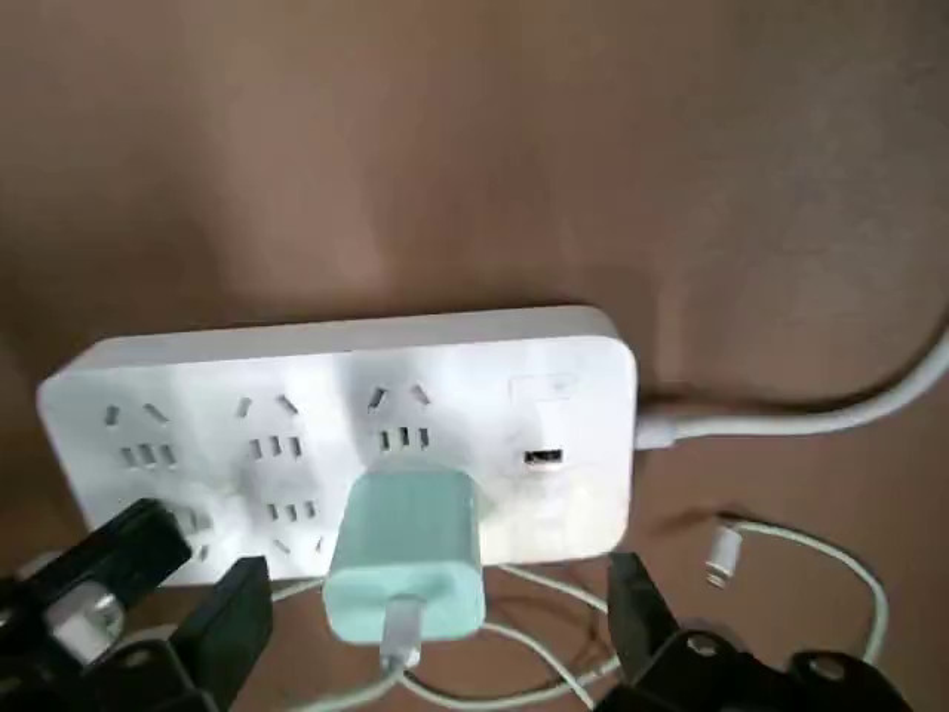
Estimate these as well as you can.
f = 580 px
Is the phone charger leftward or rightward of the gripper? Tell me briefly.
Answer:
In this image, the phone charger sits on the gripper's left.
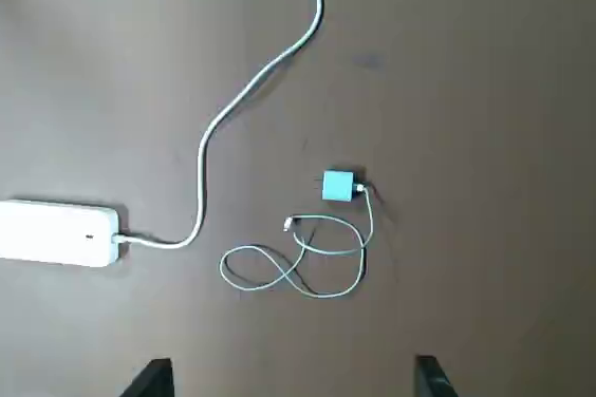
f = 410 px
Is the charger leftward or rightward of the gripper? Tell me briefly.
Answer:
In this image, the charger sits on the gripper's right.
